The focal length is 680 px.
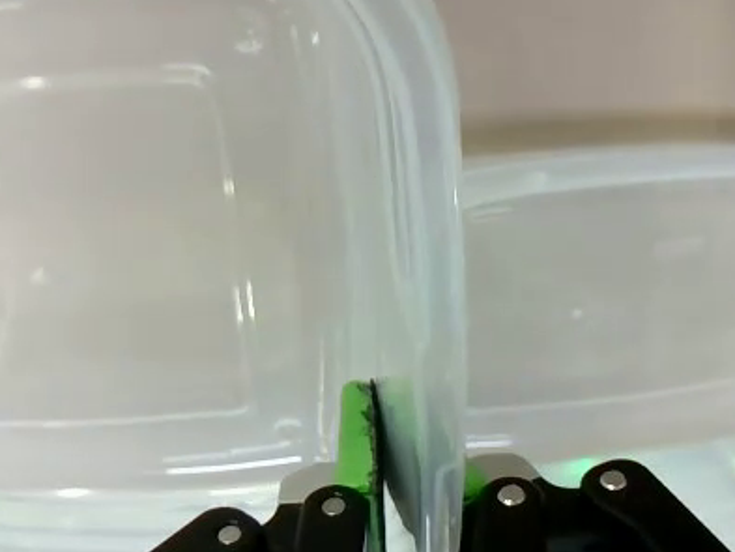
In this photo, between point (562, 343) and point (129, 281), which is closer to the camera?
point (129, 281)

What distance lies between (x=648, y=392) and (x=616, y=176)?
135 millimetres

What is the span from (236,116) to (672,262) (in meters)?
0.232

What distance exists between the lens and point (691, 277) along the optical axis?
340 millimetres

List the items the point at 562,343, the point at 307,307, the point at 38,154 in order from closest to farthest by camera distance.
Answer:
the point at 38,154, the point at 307,307, the point at 562,343

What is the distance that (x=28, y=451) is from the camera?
1.089ft

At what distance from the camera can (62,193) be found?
276 millimetres

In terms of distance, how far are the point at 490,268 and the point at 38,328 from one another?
0.729ft

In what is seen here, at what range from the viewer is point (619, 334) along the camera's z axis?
1.148 ft

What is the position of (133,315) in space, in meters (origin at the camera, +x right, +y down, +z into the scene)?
(-0.109, 0.018, 0.304)

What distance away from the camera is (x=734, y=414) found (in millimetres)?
385

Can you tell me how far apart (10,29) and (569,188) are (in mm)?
262

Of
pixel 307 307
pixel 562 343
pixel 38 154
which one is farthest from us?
pixel 562 343

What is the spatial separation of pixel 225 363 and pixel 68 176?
0.114 meters

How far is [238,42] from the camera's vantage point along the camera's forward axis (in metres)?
0.259

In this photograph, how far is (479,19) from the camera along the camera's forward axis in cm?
27.8

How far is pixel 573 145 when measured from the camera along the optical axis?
0.305m

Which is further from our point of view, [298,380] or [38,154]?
[298,380]

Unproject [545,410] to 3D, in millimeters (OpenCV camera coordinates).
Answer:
(99, 75, 366)

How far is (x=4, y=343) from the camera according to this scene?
30.4 centimetres

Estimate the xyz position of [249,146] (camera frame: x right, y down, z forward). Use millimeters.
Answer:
(-49, -53, 276)

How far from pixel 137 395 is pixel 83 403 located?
0.031m
